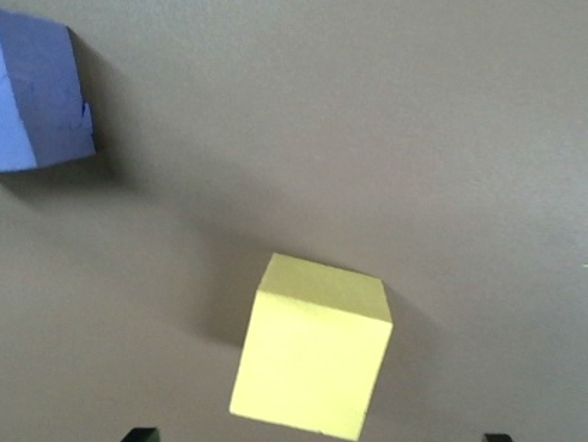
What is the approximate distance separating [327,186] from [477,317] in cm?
11.0

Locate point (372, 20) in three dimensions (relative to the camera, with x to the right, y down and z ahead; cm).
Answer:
(3.8, -9.7, 26.7)

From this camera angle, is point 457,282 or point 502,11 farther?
point 457,282

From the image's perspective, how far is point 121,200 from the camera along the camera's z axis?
29.6 cm

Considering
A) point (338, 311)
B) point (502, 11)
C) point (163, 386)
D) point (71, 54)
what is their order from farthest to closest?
1. point (163, 386)
2. point (71, 54)
3. point (502, 11)
4. point (338, 311)

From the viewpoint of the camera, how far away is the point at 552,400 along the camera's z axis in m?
0.296

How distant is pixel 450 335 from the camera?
29.4 cm

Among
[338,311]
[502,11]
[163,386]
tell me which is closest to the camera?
[338,311]

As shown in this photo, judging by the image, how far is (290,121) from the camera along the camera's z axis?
280 millimetres

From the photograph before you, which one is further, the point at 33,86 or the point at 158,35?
the point at 158,35

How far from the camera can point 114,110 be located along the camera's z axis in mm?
287

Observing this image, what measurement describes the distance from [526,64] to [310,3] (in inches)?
4.34

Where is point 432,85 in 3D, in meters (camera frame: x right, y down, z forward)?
(0.069, -0.067, 0.270)

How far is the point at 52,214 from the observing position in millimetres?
300

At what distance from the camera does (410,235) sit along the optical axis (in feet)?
0.936

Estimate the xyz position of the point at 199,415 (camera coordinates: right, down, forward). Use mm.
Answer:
(-54, 113, 316)

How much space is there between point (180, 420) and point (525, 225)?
0.223 meters

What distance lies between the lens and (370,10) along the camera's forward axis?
266mm

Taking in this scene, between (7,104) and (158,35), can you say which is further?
(158,35)

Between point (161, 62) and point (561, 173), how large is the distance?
0.690 feet

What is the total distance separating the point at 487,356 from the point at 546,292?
0.049 meters

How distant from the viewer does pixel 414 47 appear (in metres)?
0.268
